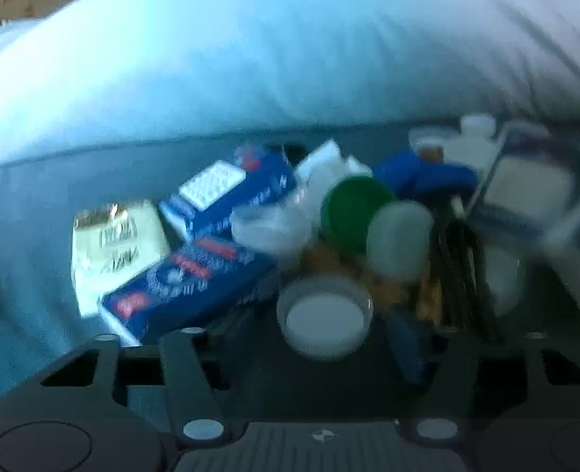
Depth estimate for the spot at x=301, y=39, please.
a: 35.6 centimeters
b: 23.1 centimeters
a
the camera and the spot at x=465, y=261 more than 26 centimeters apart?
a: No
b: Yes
a
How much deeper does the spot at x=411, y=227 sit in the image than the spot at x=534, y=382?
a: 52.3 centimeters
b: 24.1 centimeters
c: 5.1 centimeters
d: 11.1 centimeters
d
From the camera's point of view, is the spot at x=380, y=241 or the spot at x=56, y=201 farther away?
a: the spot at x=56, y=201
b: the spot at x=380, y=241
a
